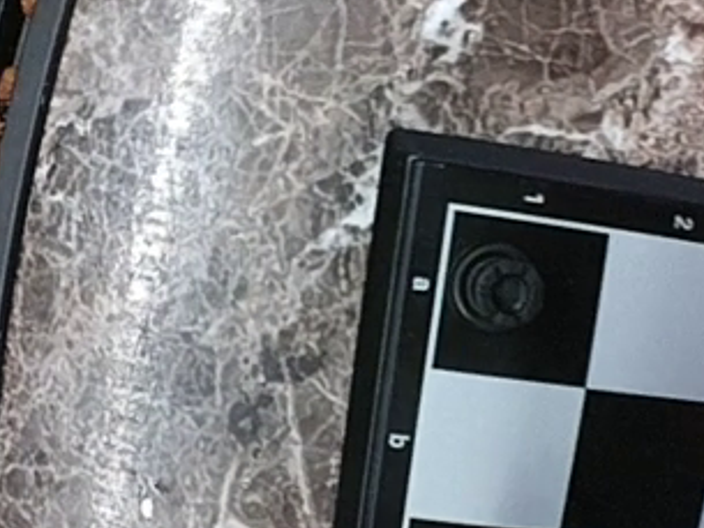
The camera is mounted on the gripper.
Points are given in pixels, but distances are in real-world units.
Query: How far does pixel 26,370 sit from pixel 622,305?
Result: approx 13.5 cm
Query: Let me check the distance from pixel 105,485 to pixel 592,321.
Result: It's about 11.7 cm.
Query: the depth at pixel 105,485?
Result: Maybe 17.7 cm.
